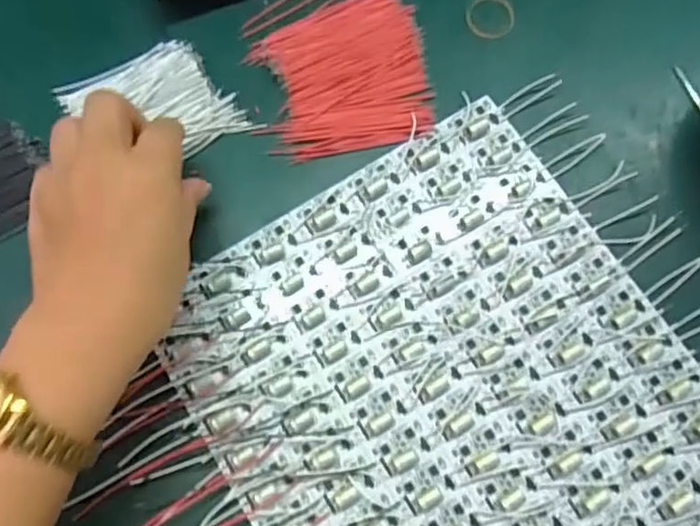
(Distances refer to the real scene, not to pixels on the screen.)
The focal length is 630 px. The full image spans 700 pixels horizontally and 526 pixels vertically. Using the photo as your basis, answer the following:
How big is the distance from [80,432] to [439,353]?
183mm

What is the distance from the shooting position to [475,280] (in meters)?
0.351

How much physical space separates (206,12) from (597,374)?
0.319 m

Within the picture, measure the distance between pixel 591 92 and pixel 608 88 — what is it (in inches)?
0.41

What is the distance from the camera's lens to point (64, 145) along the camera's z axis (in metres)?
0.291

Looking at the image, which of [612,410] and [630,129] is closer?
[612,410]

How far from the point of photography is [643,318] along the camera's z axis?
0.345m

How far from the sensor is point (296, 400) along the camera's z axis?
33.2cm

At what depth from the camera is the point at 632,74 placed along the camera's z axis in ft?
1.292

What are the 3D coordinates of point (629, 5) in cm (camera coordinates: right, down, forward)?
(17.2, -15.7, 41.1)

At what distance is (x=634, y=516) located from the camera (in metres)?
0.315

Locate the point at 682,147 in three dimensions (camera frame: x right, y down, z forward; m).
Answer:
(0.191, -0.066, 0.380)

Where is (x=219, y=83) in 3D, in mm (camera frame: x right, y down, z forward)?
(-79, -107, 386)

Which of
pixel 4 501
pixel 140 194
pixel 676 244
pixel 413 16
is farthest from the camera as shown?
pixel 413 16

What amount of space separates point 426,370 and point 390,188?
4.20 inches

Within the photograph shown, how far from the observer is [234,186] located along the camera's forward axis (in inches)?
14.59

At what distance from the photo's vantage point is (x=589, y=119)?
38.2 centimetres

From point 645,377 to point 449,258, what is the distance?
0.392 feet

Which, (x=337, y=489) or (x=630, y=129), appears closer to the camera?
(x=337, y=489)

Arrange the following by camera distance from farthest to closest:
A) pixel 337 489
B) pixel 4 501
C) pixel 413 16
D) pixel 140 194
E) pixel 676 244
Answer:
pixel 413 16, pixel 676 244, pixel 337 489, pixel 140 194, pixel 4 501

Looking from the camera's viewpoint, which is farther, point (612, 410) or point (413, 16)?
point (413, 16)

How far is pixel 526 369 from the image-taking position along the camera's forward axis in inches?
13.27

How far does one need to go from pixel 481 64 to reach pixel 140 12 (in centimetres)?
21.3
